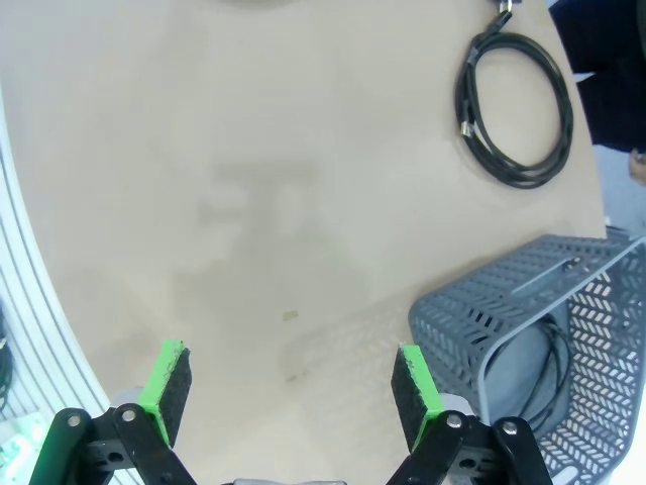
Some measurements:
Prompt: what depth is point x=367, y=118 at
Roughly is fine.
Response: 29 cm.

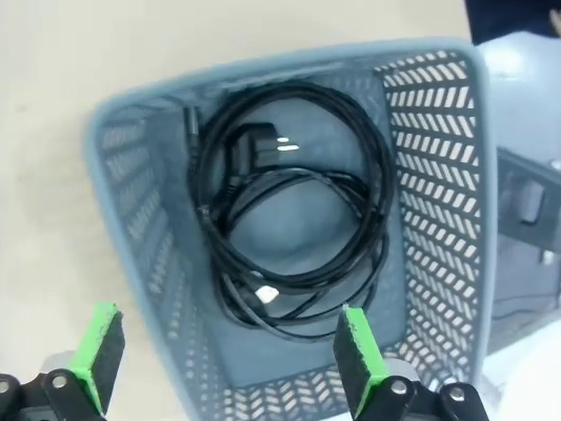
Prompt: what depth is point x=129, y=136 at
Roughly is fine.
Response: 23 cm.

